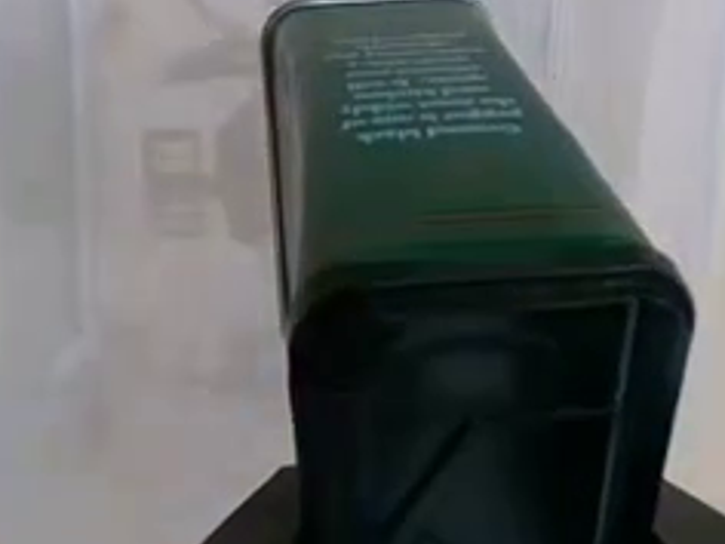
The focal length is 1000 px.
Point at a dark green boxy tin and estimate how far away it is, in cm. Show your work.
Pixel: (483, 293)
Opposite edges: (293, 396), (682, 361)
Apparent size = √((682 - 293)² + (396 - 361)²) = 391 px
True size ≈ 3.0 cm
Distance from the camera = focal length · true size / apparent size = 1000 · 3.0 / 391 = 7.7 cm
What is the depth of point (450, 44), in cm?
12.0
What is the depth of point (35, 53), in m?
0.240
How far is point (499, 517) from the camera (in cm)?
8.2
